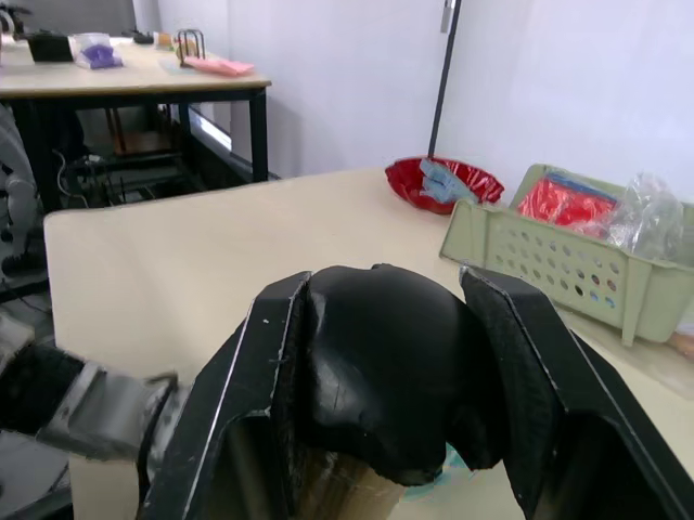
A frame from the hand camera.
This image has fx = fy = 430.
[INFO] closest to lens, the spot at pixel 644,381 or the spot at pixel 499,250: The spot at pixel 644,381
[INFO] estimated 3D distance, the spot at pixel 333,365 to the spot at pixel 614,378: 4 cm
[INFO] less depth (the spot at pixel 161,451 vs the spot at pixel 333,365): The spot at pixel 333,365
